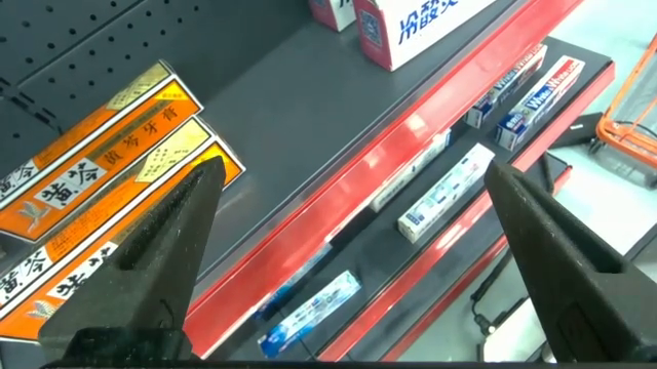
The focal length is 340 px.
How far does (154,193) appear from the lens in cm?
23.0
